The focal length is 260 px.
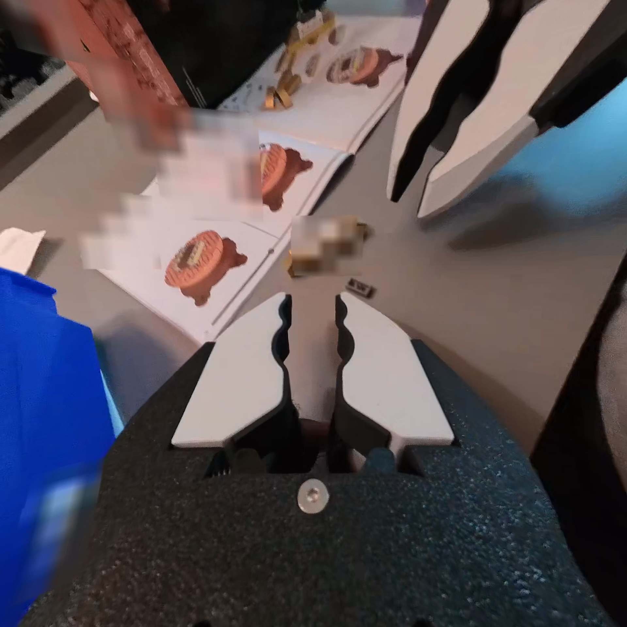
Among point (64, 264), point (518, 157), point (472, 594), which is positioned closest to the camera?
point (472, 594)

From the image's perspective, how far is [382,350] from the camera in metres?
0.089

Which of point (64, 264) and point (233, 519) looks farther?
point (64, 264)

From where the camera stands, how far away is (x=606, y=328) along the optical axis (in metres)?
0.151

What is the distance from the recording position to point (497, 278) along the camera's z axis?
0.156 metres

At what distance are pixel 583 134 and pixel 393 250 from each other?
15.3 cm

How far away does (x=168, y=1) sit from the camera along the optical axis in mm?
218

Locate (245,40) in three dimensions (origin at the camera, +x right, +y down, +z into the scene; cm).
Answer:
(-7.2, -28.9, 27.8)

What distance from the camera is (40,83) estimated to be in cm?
149.3

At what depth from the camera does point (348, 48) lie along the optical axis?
0.919 feet

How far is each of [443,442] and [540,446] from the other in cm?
18.1

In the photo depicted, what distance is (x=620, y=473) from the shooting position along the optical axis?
0.472ft

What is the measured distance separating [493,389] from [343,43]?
36.9 cm

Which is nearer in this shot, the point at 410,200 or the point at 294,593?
the point at 294,593

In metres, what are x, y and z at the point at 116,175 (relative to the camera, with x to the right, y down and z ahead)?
(-0.213, -0.149, 0.283)

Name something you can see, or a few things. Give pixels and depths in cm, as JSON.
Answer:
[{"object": "grey counter", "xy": [475, 322], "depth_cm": 14.9}]

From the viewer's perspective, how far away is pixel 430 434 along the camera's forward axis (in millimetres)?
64

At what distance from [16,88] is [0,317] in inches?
124.94
